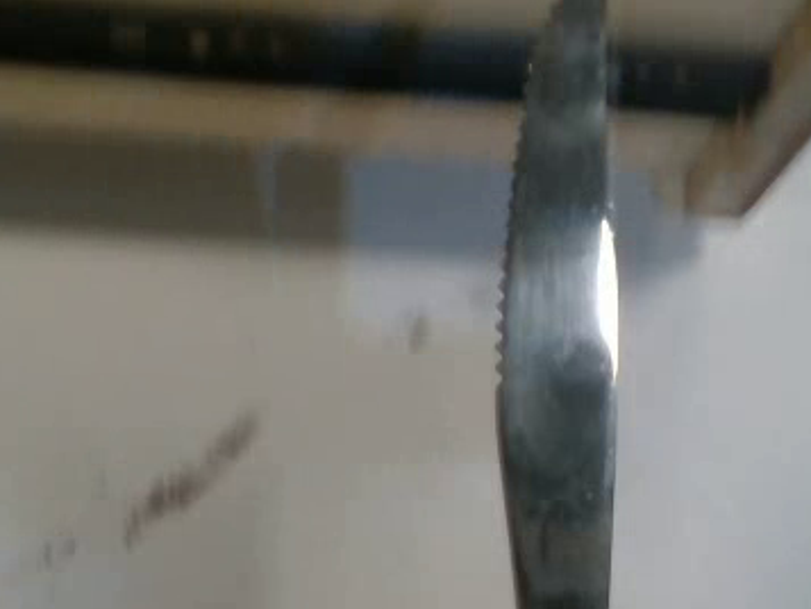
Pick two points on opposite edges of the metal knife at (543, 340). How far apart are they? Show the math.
Actual size ≈ 1.4 cm
Edges: (502, 340), (615, 342)
Size in the image = sqrt((615 - 502)^2 + (342 - 340)^2) = 113 px
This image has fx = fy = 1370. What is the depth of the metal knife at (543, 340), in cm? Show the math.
Distance = focal length * actual size / size in the image = 1370 * 1.4 / 113 = 17.0 cm
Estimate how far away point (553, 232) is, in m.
0.171
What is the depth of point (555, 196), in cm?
17.1
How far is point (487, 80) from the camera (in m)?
0.335
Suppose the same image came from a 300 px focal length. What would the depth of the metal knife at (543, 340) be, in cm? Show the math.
Distance = focal length * actual size / size in the image = 300 * 1.4 / 113 = 3.7 cm
